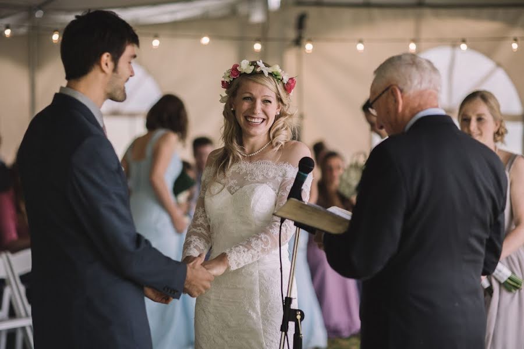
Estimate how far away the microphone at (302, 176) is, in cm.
267.2
